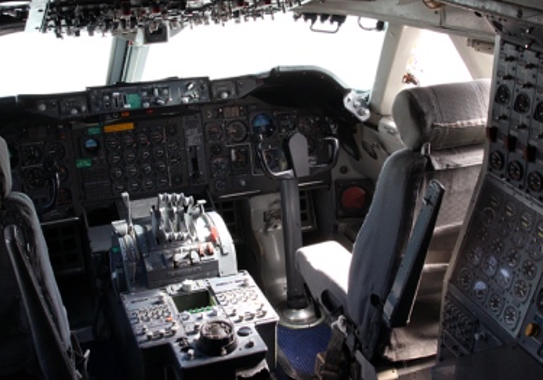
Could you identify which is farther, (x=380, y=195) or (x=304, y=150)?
(x=304, y=150)

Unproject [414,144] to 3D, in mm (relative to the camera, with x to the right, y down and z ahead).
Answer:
(579, -184, 3037)

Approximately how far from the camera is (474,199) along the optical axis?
9.99 feet

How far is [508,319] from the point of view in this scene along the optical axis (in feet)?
9.37

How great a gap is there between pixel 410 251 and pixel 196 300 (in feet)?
4.58

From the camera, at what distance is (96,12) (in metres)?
3.10

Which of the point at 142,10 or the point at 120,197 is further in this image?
the point at 120,197

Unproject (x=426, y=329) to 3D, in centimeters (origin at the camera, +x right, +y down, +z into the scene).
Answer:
(73, 66, 354)

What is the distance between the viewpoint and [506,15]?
2.12 metres

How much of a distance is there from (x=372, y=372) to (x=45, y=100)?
8.63 ft

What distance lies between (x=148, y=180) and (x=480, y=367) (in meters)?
3.02

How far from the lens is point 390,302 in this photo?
3.13 metres

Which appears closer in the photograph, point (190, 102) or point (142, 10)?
point (142, 10)

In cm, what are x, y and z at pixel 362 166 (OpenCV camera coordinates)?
(66, -17, 540)

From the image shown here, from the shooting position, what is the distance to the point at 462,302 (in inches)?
123

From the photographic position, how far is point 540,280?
2701 millimetres

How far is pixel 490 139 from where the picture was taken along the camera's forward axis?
115 inches

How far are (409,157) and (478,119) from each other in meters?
0.33

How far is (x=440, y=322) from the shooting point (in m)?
3.25

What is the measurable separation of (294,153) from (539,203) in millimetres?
2201

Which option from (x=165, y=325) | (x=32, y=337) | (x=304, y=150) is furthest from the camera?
(x=304, y=150)

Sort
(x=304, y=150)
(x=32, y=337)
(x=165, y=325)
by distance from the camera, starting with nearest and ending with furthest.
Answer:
(x=32, y=337) → (x=165, y=325) → (x=304, y=150)

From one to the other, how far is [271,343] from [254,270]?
159 centimetres
